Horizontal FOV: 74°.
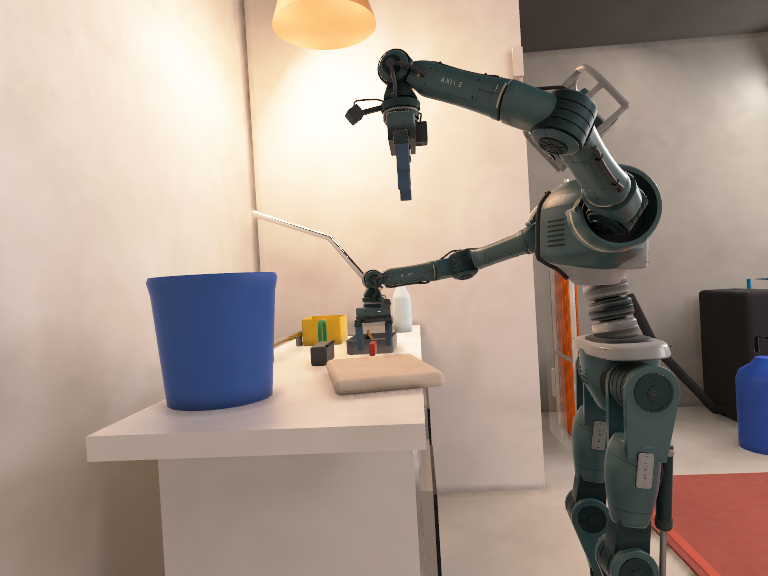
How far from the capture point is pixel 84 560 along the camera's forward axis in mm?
1290

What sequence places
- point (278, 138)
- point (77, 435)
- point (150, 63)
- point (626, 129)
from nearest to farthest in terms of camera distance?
point (77, 435) → point (150, 63) → point (278, 138) → point (626, 129)

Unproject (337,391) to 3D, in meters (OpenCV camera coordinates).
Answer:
(-0.101, 0.224, 1.103)

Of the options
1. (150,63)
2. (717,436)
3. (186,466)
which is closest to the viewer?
(186,466)

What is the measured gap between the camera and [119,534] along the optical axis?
1.440 metres

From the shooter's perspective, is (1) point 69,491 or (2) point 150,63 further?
(2) point 150,63

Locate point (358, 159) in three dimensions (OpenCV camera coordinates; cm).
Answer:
(-13.9, -69.9, 276.6)

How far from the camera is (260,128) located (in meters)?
2.799

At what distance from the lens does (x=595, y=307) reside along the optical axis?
4.132 ft

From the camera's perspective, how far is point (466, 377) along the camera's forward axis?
2.745 m

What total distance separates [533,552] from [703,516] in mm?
844

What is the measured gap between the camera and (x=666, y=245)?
13.596 ft

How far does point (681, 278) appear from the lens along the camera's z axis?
414.0 cm

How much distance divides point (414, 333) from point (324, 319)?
563 millimetres

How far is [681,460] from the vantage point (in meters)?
3.018

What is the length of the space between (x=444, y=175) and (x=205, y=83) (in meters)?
1.253

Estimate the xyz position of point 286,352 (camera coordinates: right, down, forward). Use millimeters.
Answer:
(-367, 243, 1915)

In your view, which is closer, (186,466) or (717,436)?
(186,466)

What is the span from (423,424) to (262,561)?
622 mm

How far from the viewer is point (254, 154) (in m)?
2.803

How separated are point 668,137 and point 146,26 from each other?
3941 millimetres

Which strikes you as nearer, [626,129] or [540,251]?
[540,251]

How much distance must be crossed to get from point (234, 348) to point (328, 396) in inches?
8.93
